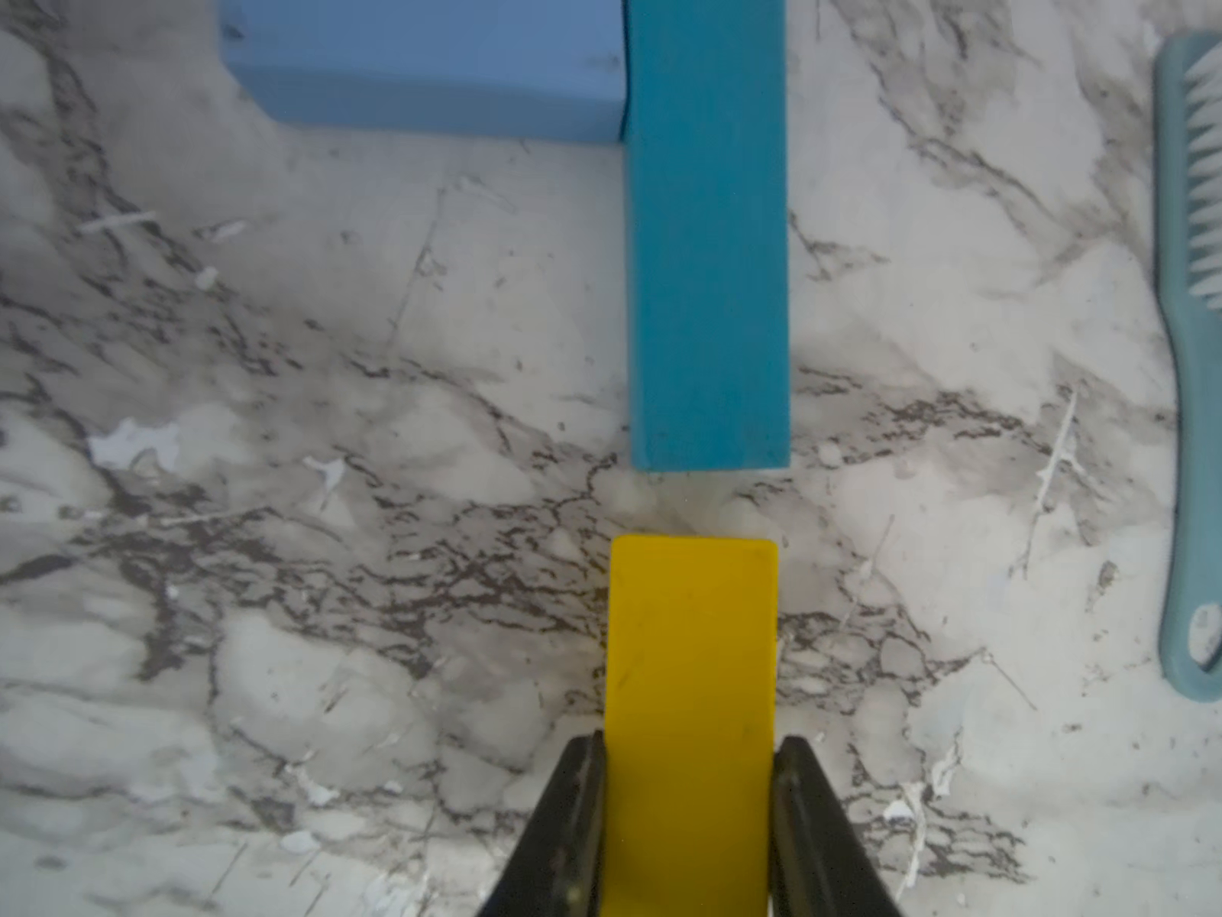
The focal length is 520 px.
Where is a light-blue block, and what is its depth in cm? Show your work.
Pixel: (426, 70)
Endpoints: (231, 71), (625, 71)
Apparent size = 625 - 231 = 394 px
Actual size ≈ 6.0 cm
Distance from the camera = focal length · actual size / apparent size = 520 · 6.0 / 394 = 7.9 cm
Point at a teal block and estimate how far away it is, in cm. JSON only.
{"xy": [709, 238], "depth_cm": 9.2}
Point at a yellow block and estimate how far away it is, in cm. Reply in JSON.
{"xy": [690, 636], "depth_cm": 8.2}
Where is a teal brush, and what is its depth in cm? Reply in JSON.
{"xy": [1220, 399], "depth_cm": 13.5}
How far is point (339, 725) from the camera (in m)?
0.10
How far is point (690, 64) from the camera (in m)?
0.09
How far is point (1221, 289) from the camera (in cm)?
12.6
